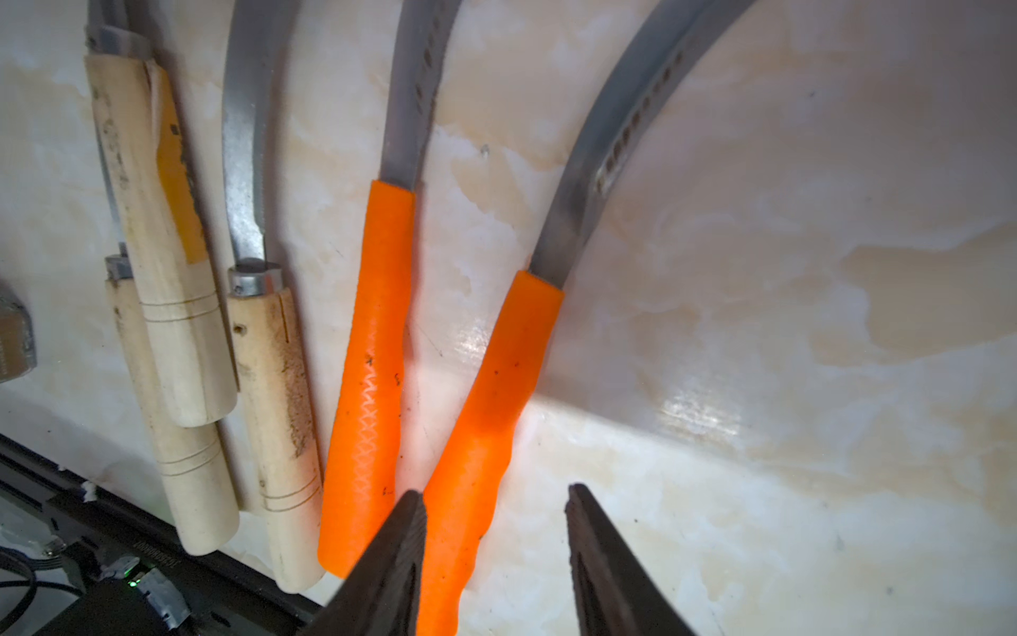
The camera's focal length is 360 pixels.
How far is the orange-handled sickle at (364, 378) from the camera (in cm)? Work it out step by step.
Real size ≈ 2.1 cm
Endpoints: (342, 377), (401, 382)
Size in the image = √((401 - 342)² + (382 - 377)²) = 59 px
Depth = focal length × real size / size in the image = 360 × 2.1 / 59 = 12.8 cm
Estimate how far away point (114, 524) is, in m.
0.226
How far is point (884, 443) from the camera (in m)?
0.096
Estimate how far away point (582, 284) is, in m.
0.108
